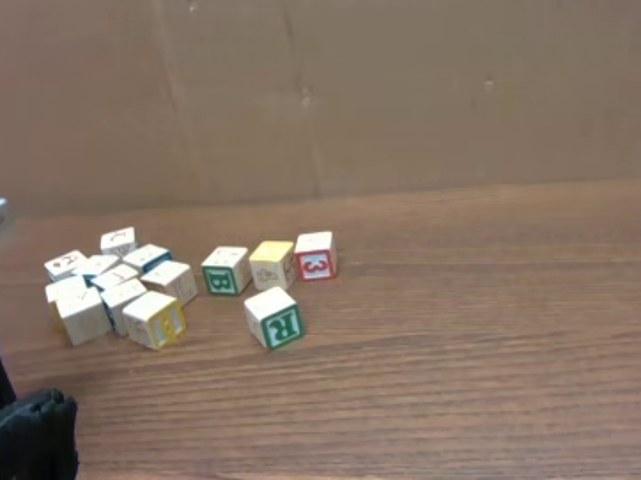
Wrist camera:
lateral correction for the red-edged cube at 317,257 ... left
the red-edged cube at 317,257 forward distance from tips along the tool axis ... 35cm
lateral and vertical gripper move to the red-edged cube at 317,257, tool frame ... 5cm left; 17cm down
